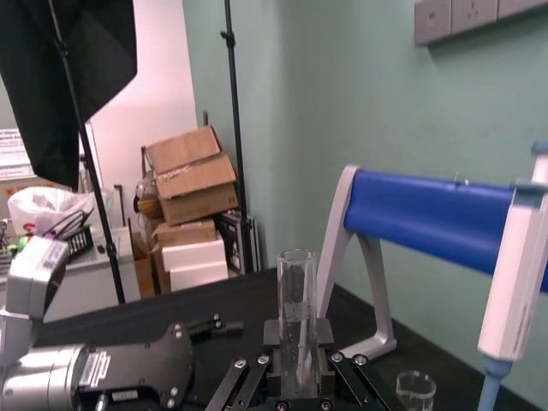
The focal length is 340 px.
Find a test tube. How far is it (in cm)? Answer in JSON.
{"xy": [295, 263], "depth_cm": 14.7}
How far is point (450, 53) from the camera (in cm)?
69.3
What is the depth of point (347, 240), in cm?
41.1
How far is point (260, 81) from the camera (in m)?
1.49
